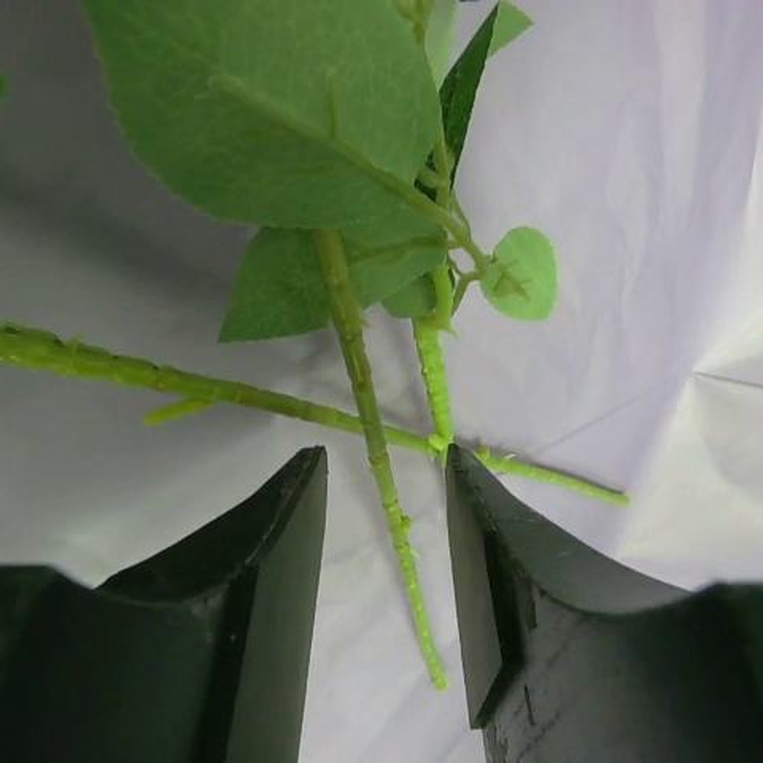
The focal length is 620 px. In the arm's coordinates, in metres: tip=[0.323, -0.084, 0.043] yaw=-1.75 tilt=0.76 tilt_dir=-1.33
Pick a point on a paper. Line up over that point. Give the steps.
Paper: at (687, 143)
Spot straight below the gripper: (324, 416)
Offset right in the image ≈ 0.159 m
Offset up in the image ≈ 0.046 m
Image right, in the arm's axes = (cos(yaw), sin(yaw)) = (cos(-1.75), sin(-1.75)) = (-0.178, -0.984)
Image up, in the arm's axes = (-sin(yaw), cos(yaw)) = (0.984, -0.178)
Move = offset right × image right + offset up × image up = 0.159 × (-0.178, -0.984) + 0.046 × (0.984, -0.178) = (0.017, -0.165) m
Target = tip + move = (0.323, -0.084) + (0.017, -0.165) = (0.340, -0.249) m
Length of the move = √(0.017² + (-0.165)²) = 0.166 m
Already lined up (within 0.02 m)? 0.166 ≥ 0.02, so no
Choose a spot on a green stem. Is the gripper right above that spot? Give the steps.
Green stem: at (345, 309)
Spot straight below the gripper: (324, 416)
Offset right in the image ≈ -0.009 m, ignoring height (the point only appears right of the landing spot because of the viewpoint)
Offset up in the image ≈ 0.044 m
Image right, in the arm's axes = (cos(yaw), sin(yaw)) = (cos(-1.75), sin(-1.75)) = (-0.178, -0.984)
Image up, in the arm's axes = (-sin(yaw), cos(yaw)) = (0.984, -0.178)
Move = offset right × image right + offset up × image up = -0.009 × (-0.178, -0.984) + 0.044 × (0.984, -0.178) = (0.045, 0.001) m
Target = tip + move = (0.323, -0.084) + (0.045, 0.001) = (0.368, -0.083) m
Length of the move = √(0.045² + 0.001²) = 0.045 m
Lined up (within 0.02 m)? 0.045 ≥ 0.02, so no
